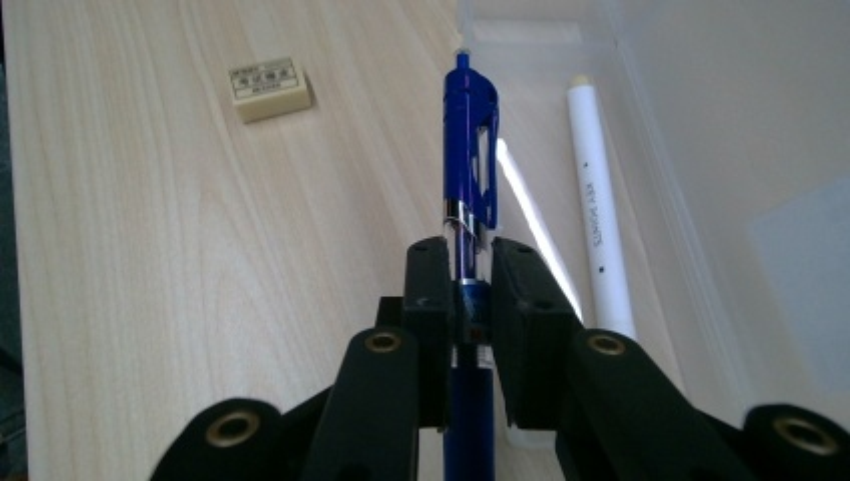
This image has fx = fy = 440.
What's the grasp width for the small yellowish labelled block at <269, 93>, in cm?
3.1 cm
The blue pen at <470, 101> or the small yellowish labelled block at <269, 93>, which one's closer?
the blue pen
